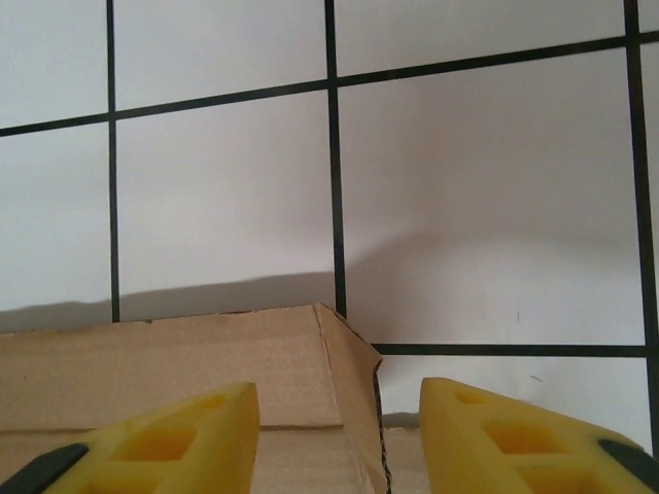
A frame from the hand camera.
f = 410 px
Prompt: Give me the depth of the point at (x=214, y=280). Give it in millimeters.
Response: From the viewpoint of this photo, the point at (x=214, y=280) is 164mm away.

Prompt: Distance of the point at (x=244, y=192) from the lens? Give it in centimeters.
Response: The estimated depth of the point at (x=244, y=192) from the camera is 16.2cm.

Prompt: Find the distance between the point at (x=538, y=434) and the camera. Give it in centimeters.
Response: The estimated depth of the point at (x=538, y=434) from the camera is 6.8cm.

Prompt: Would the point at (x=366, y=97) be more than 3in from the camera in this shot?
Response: yes

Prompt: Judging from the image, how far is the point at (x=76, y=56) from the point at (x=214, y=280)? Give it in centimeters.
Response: The point at (x=76, y=56) and the point at (x=214, y=280) sit about 12.3cm from each other.

